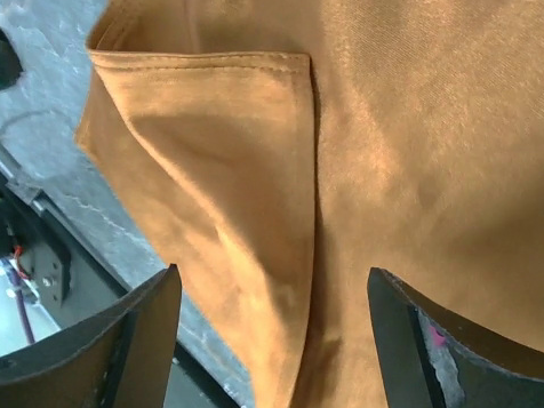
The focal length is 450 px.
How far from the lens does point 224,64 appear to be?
173mm

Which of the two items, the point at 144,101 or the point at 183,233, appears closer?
the point at 144,101

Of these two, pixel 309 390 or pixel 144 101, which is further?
pixel 309 390

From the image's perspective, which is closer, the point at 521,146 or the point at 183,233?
the point at 521,146

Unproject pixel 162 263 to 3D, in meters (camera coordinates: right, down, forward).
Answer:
(-0.068, 0.037, 0.277)

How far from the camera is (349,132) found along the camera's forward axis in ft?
0.54

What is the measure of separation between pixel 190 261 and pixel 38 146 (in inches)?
7.33

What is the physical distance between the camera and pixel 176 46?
8.06 inches

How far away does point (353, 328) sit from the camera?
0.622 ft

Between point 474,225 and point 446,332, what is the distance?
0.06 metres

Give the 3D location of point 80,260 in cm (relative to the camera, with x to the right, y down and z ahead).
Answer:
(-15.2, 4.5, 35.5)

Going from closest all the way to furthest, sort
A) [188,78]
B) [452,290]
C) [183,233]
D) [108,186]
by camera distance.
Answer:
[452,290], [188,78], [183,233], [108,186]

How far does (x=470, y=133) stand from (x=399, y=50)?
0.04 metres

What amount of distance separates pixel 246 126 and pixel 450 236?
89mm

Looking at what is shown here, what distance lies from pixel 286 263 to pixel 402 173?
6.2 centimetres

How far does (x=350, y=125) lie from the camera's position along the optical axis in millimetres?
163

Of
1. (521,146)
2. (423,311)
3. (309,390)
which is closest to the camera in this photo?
(423,311)

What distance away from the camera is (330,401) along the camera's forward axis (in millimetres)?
207

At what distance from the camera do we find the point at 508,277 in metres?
0.14

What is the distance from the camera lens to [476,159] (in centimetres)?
13.7

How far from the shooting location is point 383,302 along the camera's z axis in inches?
5.14

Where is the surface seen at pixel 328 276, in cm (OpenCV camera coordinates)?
(2.4, 3.1, 19.0)

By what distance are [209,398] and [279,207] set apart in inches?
6.53
